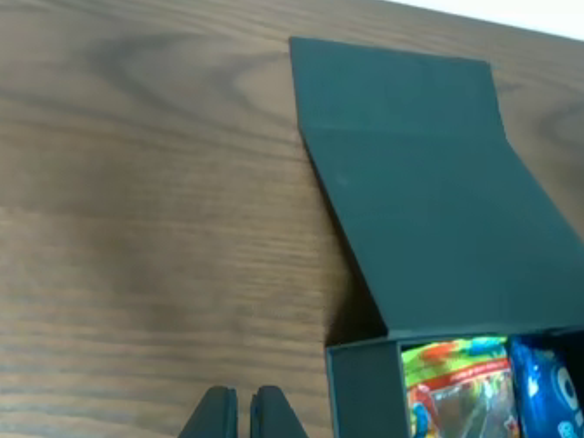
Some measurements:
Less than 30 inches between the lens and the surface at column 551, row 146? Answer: Yep
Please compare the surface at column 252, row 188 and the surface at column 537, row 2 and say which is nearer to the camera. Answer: The surface at column 252, row 188
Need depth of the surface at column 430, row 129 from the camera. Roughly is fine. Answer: 19 inches
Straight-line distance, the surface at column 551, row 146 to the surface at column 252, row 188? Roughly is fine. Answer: 12 inches
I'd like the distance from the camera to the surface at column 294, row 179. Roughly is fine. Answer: 16 inches
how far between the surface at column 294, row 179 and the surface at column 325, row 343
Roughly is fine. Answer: 5 inches
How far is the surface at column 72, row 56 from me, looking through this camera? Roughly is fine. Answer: 15 inches
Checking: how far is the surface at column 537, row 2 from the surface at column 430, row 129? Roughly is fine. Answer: 8 inches
